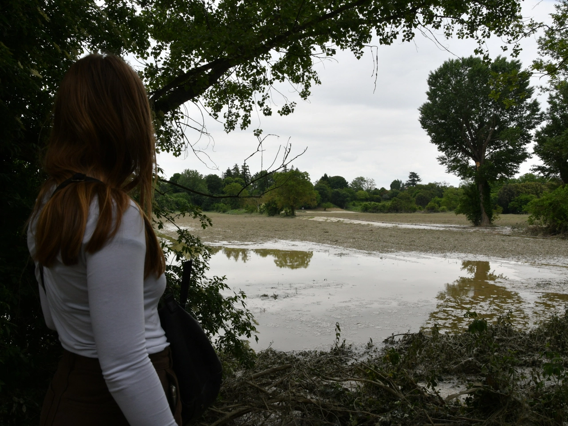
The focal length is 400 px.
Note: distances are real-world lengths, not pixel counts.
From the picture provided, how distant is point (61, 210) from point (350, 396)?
302 cm

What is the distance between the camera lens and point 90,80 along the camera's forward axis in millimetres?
1095

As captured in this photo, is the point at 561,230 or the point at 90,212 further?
the point at 561,230

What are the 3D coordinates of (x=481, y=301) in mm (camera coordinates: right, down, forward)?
(4087, 1840, 8352)

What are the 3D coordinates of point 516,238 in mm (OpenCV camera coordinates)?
(12442, 1340, 21594)

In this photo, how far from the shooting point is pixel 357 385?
3.55 meters

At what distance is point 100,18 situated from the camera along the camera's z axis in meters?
3.34

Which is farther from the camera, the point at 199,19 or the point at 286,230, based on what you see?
the point at 286,230

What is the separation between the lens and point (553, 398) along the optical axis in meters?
2.88

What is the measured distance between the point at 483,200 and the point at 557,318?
90.3 ft

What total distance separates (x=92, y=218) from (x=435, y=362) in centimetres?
451

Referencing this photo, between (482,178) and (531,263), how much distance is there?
17.3 m

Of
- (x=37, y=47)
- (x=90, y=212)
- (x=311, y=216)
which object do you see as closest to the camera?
(x=90, y=212)

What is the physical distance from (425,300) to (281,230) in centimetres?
2153

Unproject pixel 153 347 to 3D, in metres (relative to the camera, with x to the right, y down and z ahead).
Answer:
(-0.36, 0.37, 1.10)

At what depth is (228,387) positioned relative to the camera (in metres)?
3.50

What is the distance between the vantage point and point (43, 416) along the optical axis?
1.09 meters

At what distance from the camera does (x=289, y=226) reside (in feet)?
111

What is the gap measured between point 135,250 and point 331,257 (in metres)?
14.7

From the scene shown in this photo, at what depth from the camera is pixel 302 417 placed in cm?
314

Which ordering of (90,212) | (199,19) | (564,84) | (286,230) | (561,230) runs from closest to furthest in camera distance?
(90,212)
(199,19)
(564,84)
(561,230)
(286,230)

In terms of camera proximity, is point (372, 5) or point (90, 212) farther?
point (372, 5)

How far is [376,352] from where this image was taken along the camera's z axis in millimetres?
5453
